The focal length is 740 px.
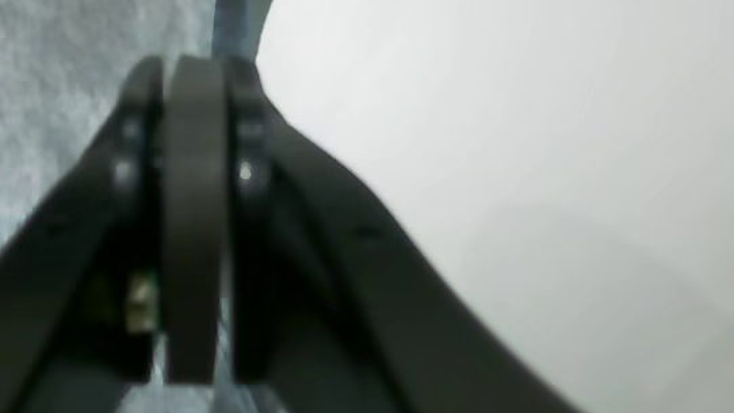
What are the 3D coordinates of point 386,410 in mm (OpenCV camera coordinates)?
(1, 18, 67)

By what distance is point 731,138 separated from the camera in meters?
0.197

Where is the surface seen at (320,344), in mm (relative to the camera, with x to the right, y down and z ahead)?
(-5, 15, 83)

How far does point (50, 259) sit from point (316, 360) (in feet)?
0.103

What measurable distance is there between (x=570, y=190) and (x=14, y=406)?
159 mm

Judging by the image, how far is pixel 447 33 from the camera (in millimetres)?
194

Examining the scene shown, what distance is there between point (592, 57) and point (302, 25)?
71mm

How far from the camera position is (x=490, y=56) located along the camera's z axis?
19.5 cm

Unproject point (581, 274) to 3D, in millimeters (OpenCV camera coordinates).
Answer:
(50, 16, 195)

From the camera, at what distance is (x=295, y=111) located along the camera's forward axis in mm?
192

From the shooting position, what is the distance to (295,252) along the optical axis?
0.087 meters

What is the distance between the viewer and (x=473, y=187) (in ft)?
0.637

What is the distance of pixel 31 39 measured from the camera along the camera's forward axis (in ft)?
0.544

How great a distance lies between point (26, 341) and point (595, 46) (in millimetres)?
165

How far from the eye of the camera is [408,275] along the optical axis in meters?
0.079

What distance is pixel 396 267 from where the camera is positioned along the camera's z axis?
80mm
